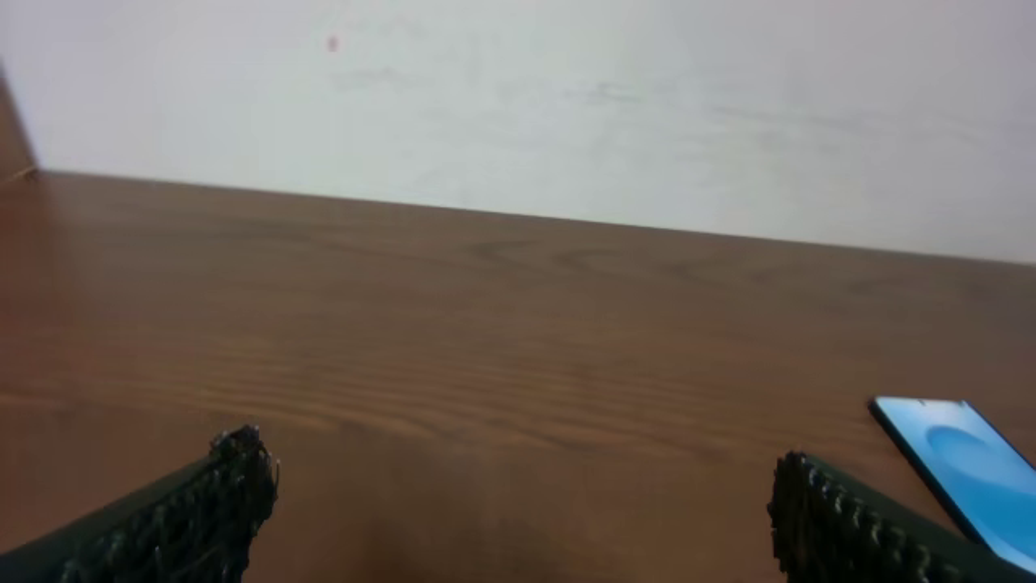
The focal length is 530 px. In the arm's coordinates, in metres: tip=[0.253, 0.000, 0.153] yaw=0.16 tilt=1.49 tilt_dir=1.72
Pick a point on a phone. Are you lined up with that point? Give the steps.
Phone: at (976, 472)
Where the gripper would land if lowered straight down: below the picture
Offset right in the picture ~ 0.303 m
Offset up in the picture ~ 0.156 m
Picture right, in the arm's axes = (cos(yaw), sin(yaw)) = (cos(0.16), sin(0.16)) = (0.987, 0.159)
Picture up, in the arm's axes = (-sin(yaw), cos(yaw)) = (-0.159, 0.987)
Move = offset right * picture right + offset up * picture up = 0.303 * (0.987, 0.159) + 0.156 * (-0.159, 0.987) = (0.274, 0.202) m
Goal = tip + move = (0.253, 0.000) + (0.274, 0.202) = (0.527, 0.202) m
Distance to move = sqrt(0.274**2 + 0.202**2) = 0.340 m
Lined up (within 0.02 m)? 0.340 >= 0.02, so no
